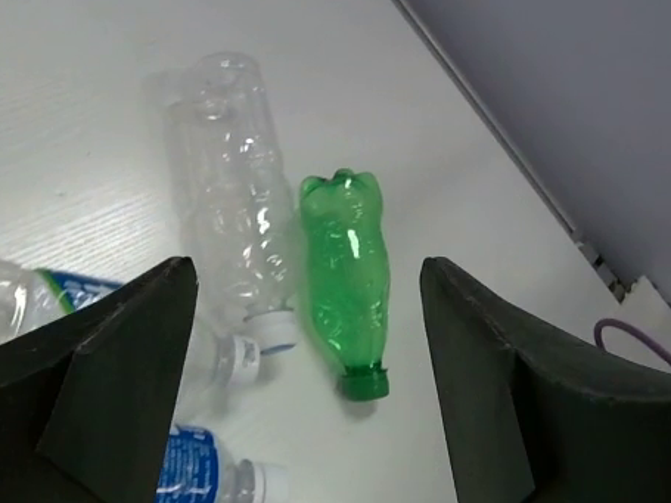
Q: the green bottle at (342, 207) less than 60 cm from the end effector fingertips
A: Yes.
